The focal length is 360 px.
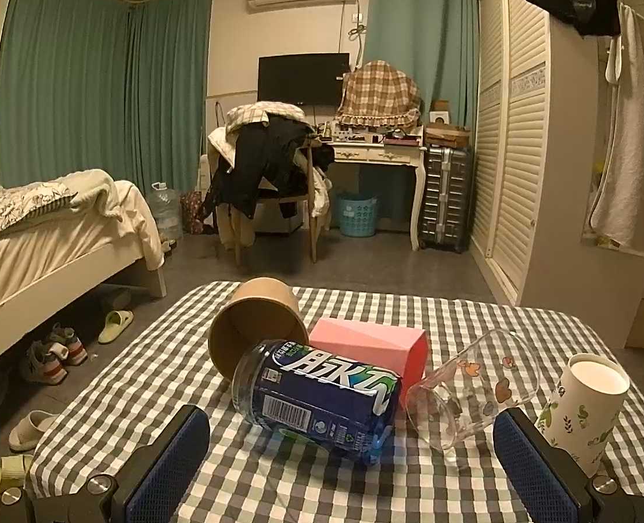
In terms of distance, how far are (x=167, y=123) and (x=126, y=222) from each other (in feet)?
7.116

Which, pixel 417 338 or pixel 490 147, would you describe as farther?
pixel 490 147

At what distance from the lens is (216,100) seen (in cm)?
285.2

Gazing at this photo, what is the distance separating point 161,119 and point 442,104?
252.0 centimetres

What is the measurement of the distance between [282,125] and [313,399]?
5.334 feet

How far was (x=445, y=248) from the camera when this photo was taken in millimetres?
2401

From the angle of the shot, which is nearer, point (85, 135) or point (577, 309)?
point (577, 309)

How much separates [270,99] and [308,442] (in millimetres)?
2855

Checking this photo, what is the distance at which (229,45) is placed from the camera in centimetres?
265.8

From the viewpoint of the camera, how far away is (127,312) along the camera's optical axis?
1451 millimetres

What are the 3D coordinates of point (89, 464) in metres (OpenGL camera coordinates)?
(-0.183, -0.145, -0.197)

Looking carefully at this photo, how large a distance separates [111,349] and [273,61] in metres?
2.411

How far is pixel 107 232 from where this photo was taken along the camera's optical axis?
49.77 inches

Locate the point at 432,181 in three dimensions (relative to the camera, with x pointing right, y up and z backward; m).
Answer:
(0.708, 0.538, -2.227)

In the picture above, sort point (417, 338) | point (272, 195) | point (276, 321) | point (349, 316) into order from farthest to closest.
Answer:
point (272, 195), point (349, 316), point (276, 321), point (417, 338)

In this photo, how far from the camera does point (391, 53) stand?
2.386 meters

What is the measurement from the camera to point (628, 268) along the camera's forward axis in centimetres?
105.8

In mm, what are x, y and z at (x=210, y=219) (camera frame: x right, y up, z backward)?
(-864, 342, -2679)

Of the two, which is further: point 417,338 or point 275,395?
point 417,338

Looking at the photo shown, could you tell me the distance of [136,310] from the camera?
1.531 metres

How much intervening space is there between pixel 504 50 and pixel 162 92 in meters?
2.923

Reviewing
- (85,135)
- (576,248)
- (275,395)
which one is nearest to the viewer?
(275,395)

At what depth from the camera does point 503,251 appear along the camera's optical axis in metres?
1.685
